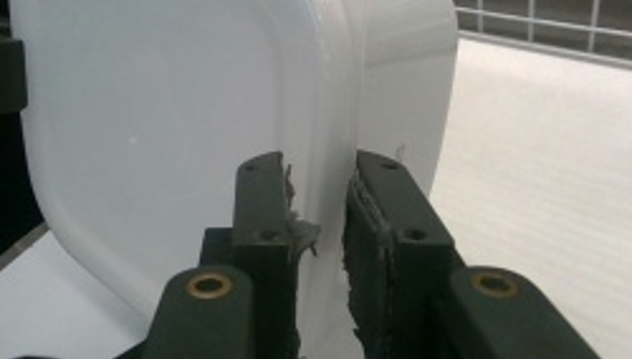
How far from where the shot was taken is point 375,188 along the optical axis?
9.3 centimetres

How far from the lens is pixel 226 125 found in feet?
0.448

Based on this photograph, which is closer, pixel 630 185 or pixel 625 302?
pixel 625 302

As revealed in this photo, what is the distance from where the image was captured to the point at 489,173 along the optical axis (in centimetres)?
48.0

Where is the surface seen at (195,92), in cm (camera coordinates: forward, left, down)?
(14.2, 3.2, -2.3)

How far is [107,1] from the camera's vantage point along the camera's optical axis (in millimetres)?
152

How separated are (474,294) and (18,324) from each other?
0.506 metres

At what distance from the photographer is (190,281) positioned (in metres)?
0.068

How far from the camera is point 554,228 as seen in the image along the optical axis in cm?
42.9

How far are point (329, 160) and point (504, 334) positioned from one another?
56 mm

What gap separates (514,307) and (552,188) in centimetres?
42.4

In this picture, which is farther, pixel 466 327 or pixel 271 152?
pixel 271 152

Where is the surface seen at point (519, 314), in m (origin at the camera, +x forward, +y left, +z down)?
(0.065, -0.023, 0.015)

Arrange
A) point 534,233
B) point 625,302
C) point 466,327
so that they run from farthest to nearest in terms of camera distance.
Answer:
point 534,233 → point 625,302 → point 466,327

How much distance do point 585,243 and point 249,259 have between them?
399 millimetres

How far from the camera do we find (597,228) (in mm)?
423

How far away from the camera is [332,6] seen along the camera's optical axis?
99 millimetres
